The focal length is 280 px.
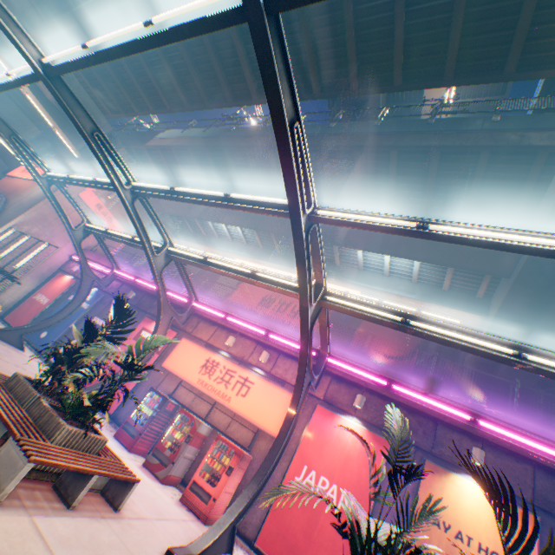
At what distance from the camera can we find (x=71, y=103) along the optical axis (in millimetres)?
7949

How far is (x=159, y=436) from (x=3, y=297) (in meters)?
16.9

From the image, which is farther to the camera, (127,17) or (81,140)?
(81,140)

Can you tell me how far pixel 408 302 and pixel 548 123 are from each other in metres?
10.6

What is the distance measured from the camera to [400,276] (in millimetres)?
18594

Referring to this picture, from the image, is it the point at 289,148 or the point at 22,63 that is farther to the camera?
the point at 22,63

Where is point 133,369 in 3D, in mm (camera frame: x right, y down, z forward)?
(-3259, 2097, 6301)

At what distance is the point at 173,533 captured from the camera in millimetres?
6219

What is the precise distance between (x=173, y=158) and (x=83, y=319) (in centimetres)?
1353

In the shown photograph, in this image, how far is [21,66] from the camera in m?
18.3

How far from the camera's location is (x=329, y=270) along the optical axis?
20516 millimetres

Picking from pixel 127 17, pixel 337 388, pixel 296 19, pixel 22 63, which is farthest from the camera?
pixel 22 63

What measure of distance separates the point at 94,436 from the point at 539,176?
1660cm

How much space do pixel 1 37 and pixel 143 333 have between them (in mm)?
20783

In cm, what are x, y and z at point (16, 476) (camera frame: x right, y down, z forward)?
(-370, 283, 394)

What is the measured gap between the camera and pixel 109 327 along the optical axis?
7711 millimetres

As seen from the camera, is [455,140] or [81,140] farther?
[81,140]

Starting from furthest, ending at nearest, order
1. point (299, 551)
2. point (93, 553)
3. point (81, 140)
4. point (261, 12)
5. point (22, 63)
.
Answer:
point (81, 140)
point (22, 63)
point (299, 551)
point (93, 553)
point (261, 12)

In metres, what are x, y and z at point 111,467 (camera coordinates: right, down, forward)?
(-3.29, 3.77, 5.50)

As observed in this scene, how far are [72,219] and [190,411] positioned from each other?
732 inches

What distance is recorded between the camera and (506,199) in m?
12.0

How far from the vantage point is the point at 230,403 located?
35.4ft

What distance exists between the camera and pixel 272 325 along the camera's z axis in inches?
512
